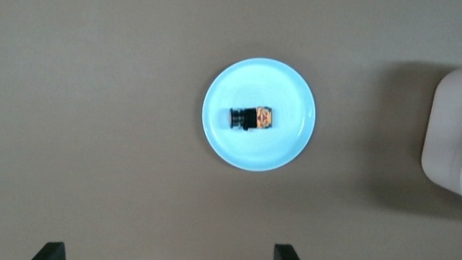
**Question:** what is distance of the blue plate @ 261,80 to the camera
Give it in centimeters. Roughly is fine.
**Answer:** approx. 59cm

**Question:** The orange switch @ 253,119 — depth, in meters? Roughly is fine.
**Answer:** approx. 0.57m

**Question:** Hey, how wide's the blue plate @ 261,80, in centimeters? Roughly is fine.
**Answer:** approx. 19cm

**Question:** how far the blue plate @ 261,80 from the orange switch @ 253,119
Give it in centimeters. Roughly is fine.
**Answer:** approx. 7cm

